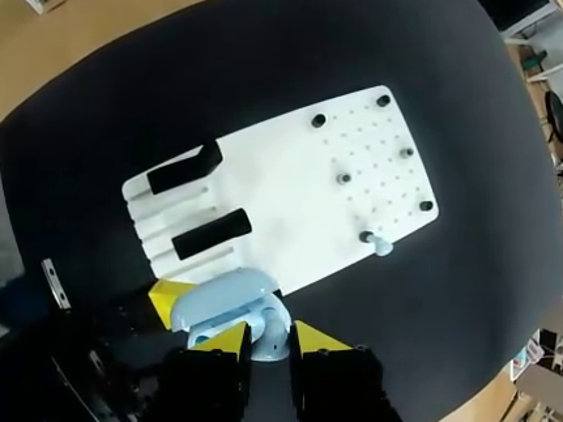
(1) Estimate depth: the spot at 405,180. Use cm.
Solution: 27.3 cm
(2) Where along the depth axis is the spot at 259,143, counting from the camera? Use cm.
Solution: 25.2 cm
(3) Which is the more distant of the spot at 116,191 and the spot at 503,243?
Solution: The spot at 503,243
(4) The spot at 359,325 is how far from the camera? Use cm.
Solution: 26.8 cm
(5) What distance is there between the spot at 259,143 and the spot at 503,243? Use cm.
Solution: 36.0 cm
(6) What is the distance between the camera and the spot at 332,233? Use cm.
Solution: 26.0 cm
